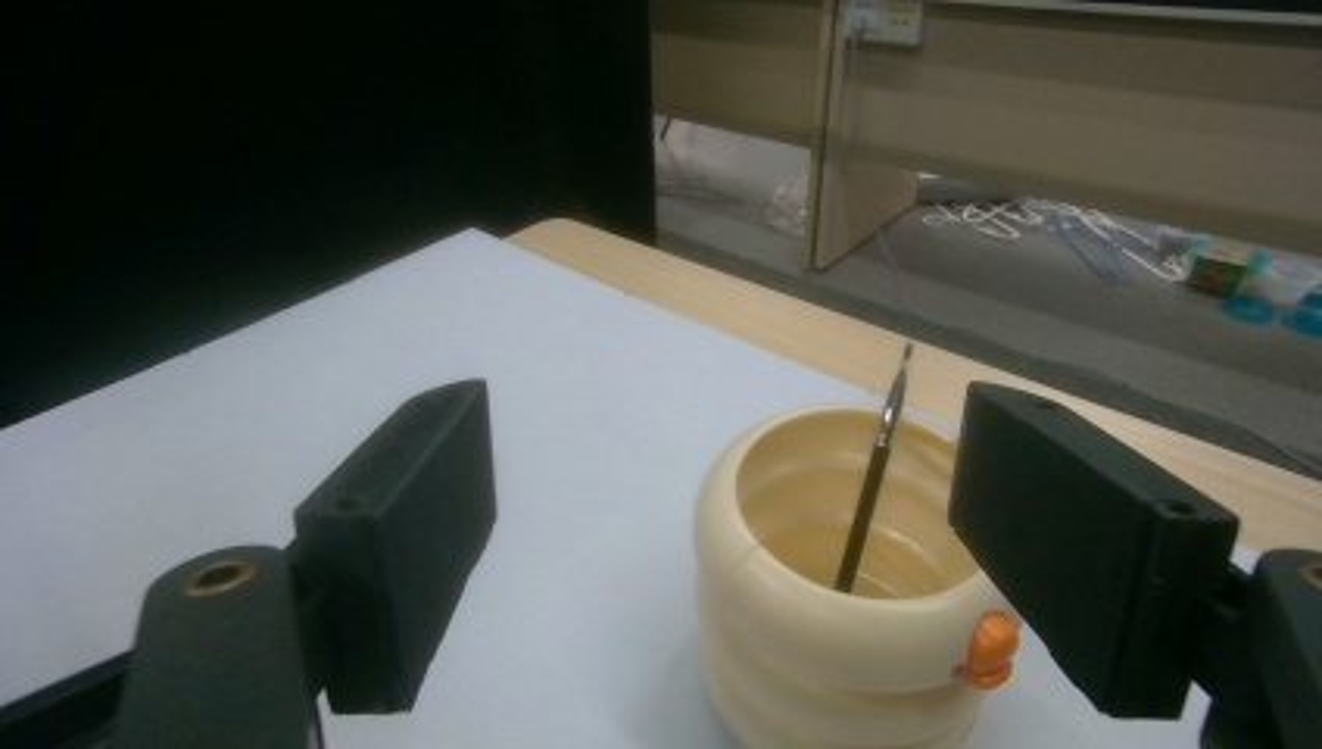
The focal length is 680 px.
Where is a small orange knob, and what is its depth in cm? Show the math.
Pixel: (986, 647)
Edges: (981, 689), (1003, 614)
Apparent size = sqrt((1003 - 981)^2 + (689 - 614)^2) = 78 px
Actual size: about 2.2 cm
Depth = focal length * actual size / apparent size = 680 * 2.2 / 78 = 19.2 cm
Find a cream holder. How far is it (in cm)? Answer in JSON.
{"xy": [827, 625], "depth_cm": 17.9}
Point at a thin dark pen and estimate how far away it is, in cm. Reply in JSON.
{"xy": [874, 475], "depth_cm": 21.4}
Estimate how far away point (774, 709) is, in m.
0.21
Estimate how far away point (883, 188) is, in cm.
178.9
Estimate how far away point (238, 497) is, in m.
0.35
